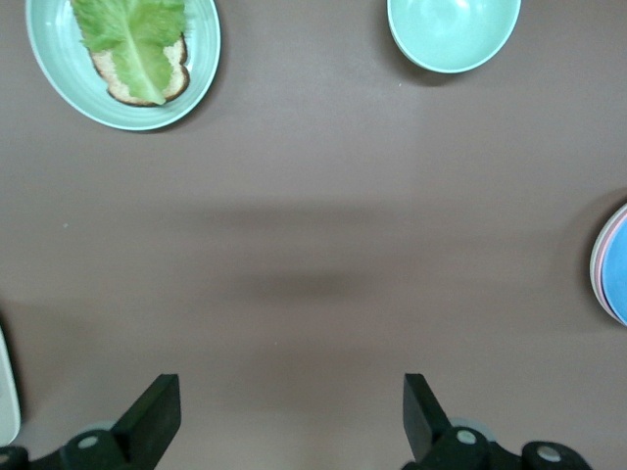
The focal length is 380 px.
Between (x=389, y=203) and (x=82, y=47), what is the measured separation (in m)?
0.391

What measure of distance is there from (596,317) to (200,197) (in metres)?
0.562

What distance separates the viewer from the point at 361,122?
453 mm

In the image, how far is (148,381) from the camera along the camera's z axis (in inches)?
21.03

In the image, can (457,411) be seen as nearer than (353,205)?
No

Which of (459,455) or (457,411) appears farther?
(457,411)

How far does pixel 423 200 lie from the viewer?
47.8 cm

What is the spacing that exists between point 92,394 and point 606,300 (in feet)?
2.338

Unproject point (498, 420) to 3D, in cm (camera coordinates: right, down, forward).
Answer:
(27.3, 27.3, 56.6)

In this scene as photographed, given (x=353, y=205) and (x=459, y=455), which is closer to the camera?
(x=459, y=455)

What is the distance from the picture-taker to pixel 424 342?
0.529 meters

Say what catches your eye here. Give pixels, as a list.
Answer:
- beige plate (5, 393)

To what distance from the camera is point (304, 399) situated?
0.547m

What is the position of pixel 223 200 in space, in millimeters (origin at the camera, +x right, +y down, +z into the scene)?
(-115, -48, 471)

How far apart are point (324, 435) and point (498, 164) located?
45.2cm

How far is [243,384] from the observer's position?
53.8 cm

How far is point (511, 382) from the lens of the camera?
0.549 m

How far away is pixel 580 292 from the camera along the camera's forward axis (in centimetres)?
51.6
